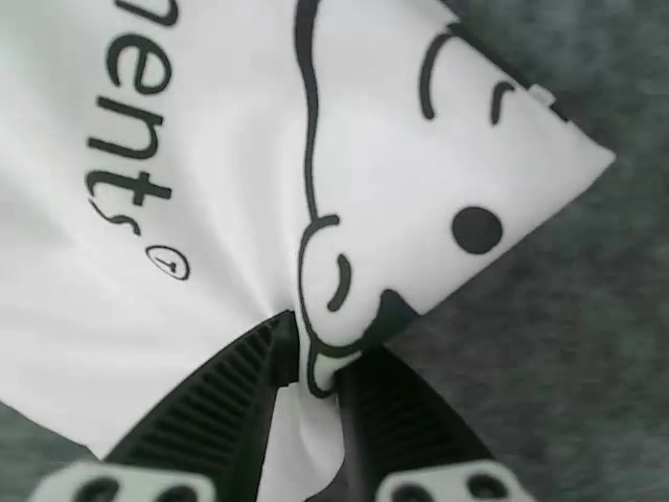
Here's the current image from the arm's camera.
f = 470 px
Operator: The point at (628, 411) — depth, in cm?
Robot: 18.5cm
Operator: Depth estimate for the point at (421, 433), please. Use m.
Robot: 0.088m
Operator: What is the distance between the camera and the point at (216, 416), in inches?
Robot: 3.6in
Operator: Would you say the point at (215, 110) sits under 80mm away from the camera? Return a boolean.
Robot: False
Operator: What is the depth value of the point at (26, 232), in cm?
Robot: 13.8cm
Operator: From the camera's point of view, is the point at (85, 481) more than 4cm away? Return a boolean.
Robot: True
